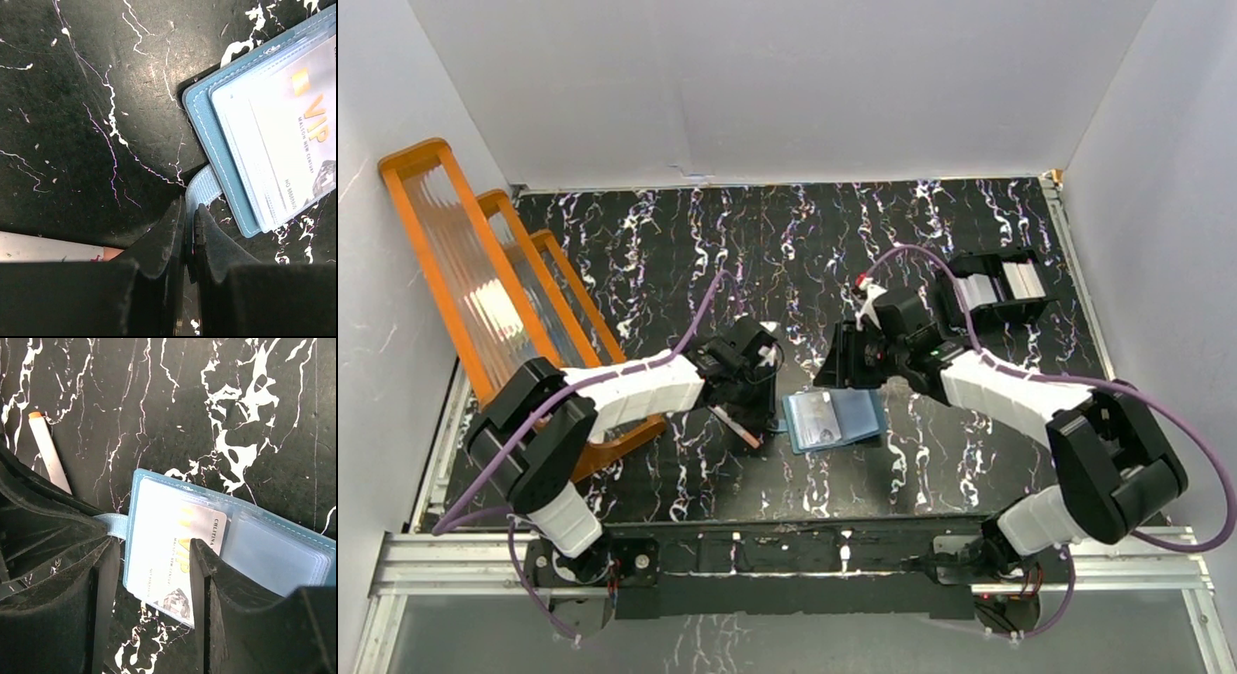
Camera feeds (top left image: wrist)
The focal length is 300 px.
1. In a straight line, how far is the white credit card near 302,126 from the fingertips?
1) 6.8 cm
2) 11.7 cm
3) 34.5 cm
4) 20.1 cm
1
